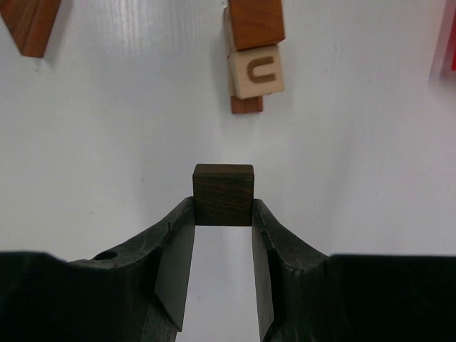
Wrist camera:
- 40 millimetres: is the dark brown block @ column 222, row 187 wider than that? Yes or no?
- No.
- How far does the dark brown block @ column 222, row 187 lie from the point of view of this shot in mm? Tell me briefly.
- Approximately 139 millimetres.
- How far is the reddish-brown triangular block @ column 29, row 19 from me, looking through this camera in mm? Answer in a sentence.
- It's 214 millimetres away.
